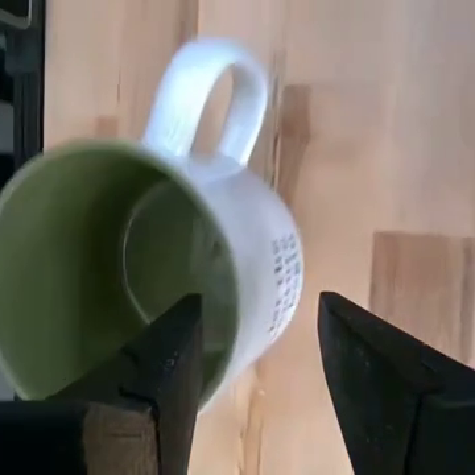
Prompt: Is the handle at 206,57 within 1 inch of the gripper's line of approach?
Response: Nope

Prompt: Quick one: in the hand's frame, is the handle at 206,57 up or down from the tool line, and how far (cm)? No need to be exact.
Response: For the arm to point straight at the handle at 206,57, its up/down shift in the gripper's own frame is 6 centimetres up.

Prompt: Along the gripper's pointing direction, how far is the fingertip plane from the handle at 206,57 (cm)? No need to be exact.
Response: Along where the gripper points, the separation between its tips and the handle at 206,57 is 4 centimetres.

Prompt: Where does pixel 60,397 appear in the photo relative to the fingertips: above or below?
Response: Pixel 60,397 appears below the fingertips in the photo.

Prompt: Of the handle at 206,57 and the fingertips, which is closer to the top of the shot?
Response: The handle at 206,57 is nearer the top of the shot than the fingertips.

